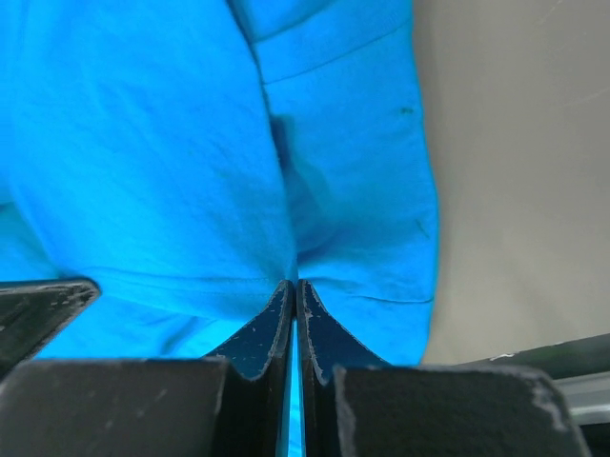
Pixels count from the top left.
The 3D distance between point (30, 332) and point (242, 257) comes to 5.4 inches.
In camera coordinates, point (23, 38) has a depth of 6.9 inches.
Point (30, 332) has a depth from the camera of 8.4 inches.
